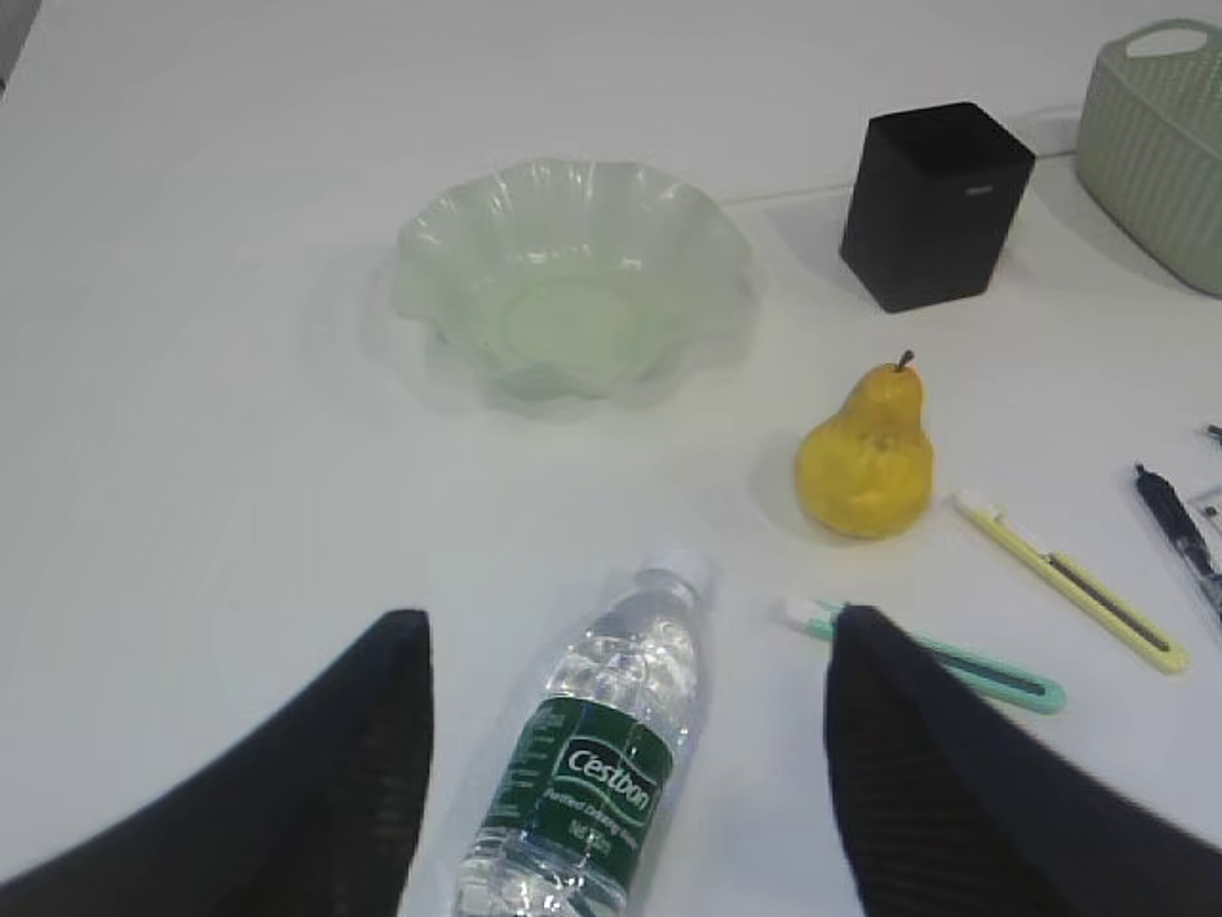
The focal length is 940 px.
[request] Supposing the image were spun a quarter turn four times, would the pear lie to the left or right of the bottle at pixel (608, 734)?
[reply] right
[request] Of the two ends of the x-interval covering the pear and the bottle at pixel (608, 734), which, left or right, is set by the pear?
[reply] right
[request] In top-left-origin pixel coordinates, would checking whether the y of the bottle at pixel (608, 734) is below the y of the pear numerically return true?
[reply] no
